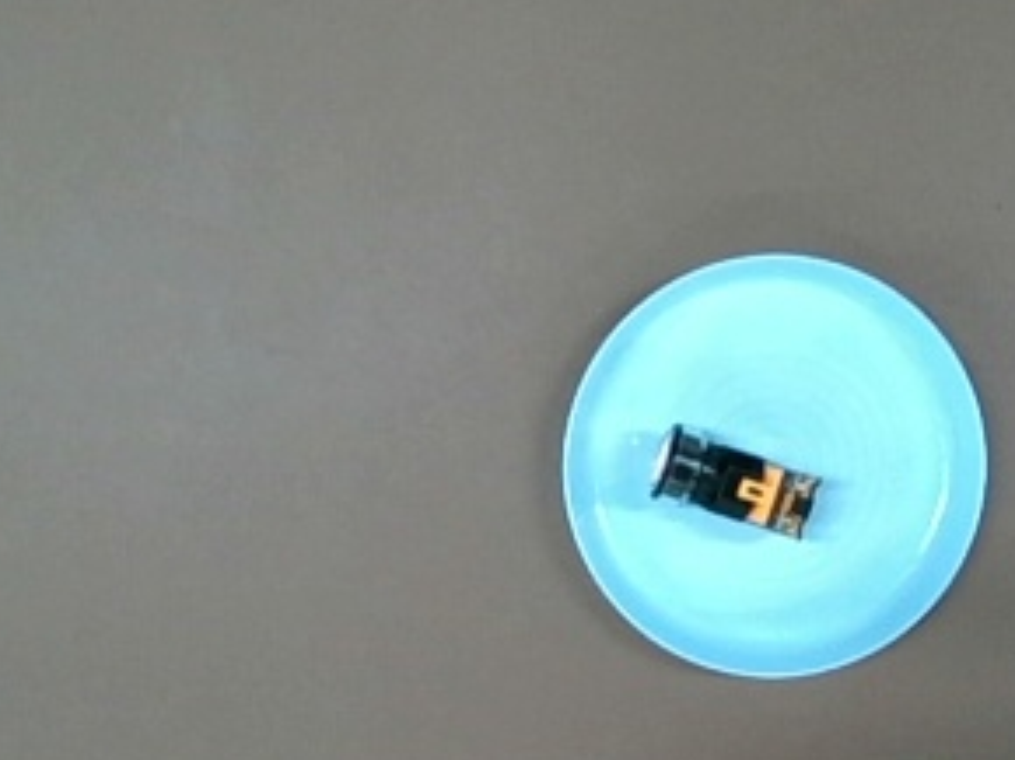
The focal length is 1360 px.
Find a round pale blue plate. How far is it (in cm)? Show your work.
Position in the image: (792, 355)
Edges: (585, 560), (964, 371)
Span in the image = √((964 - 585)² + (560 - 371)²) = 424 px
Physical span ≈ 18.7 cm
Depth = focal length × physical span / span in the image = 1360 × 18.7 / 424 = 60.0 cm
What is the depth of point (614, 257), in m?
0.610
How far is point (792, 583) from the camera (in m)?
0.616
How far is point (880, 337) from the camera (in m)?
0.602
